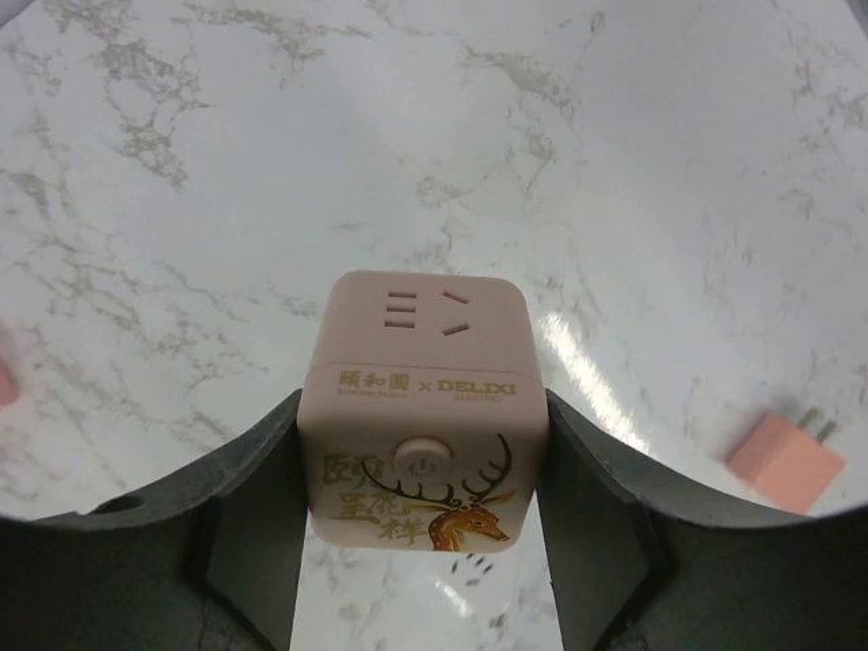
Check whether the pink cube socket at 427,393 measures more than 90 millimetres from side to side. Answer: No.
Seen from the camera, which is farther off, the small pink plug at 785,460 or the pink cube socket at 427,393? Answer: The small pink plug.
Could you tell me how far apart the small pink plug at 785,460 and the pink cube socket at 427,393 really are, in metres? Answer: 0.267 metres.
